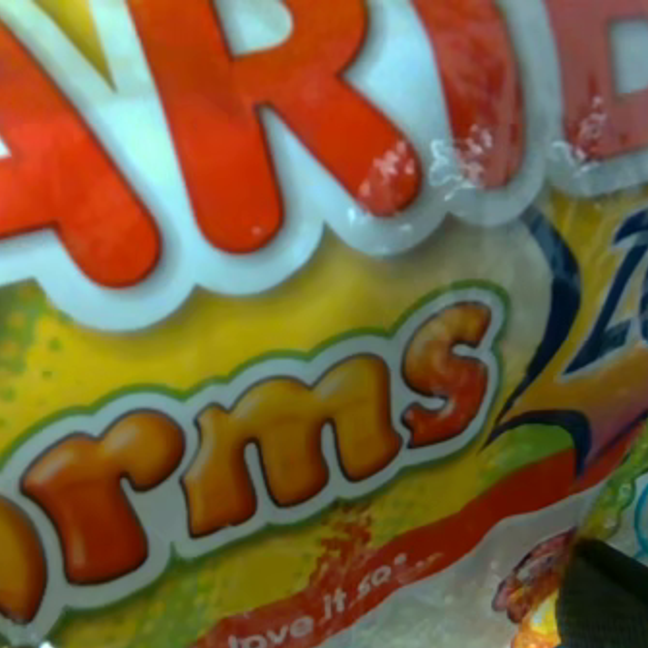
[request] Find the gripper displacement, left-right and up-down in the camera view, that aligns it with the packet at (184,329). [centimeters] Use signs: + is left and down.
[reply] (0.6, -5.0)
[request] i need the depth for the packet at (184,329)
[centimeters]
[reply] 5.3
